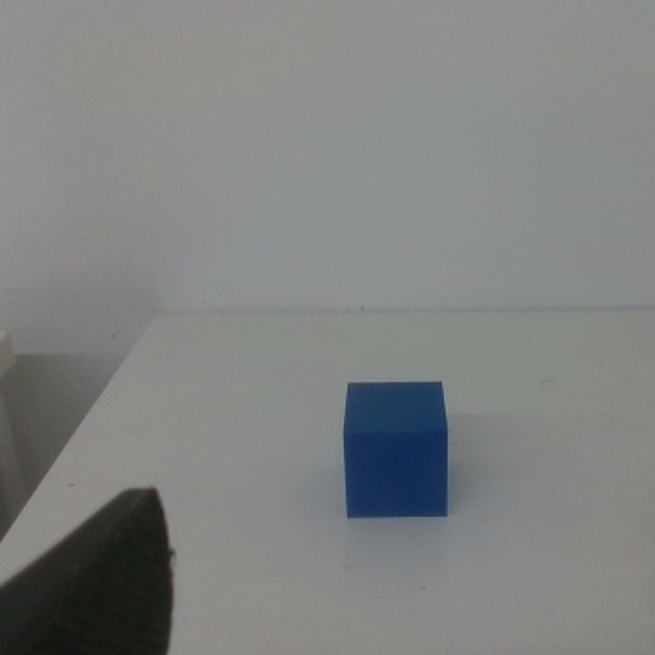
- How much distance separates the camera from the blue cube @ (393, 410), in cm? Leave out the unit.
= 41.7
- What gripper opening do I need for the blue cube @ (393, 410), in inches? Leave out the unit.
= 2.0
